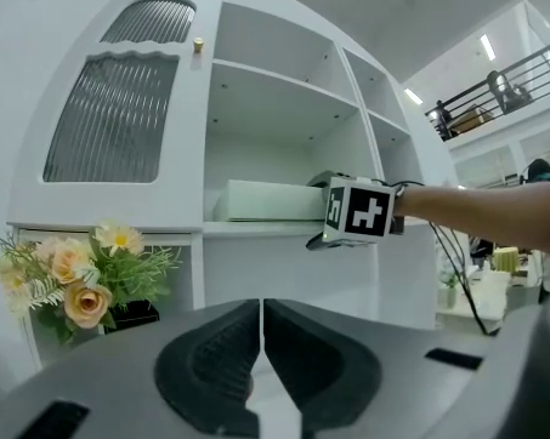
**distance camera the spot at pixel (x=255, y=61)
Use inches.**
20.9 in.

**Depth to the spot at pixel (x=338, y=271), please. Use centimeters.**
Approximately 63.3 cm.

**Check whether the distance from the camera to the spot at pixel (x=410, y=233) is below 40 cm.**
no

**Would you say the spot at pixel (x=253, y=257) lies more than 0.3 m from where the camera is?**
yes

